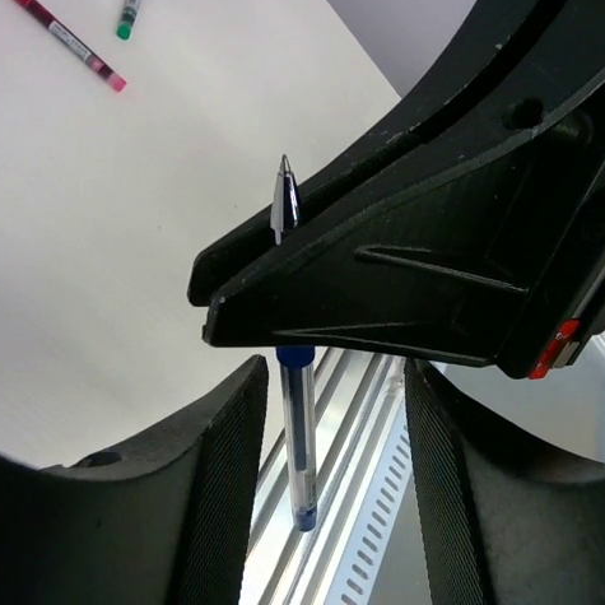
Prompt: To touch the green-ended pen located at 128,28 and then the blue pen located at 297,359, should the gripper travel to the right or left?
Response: right

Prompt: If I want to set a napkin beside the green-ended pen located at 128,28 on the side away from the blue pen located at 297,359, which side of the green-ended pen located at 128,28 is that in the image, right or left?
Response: left

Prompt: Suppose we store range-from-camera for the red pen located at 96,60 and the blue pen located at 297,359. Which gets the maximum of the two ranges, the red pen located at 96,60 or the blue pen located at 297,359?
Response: the red pen

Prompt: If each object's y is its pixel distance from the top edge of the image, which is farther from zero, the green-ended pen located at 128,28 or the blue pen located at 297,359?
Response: the blue pen

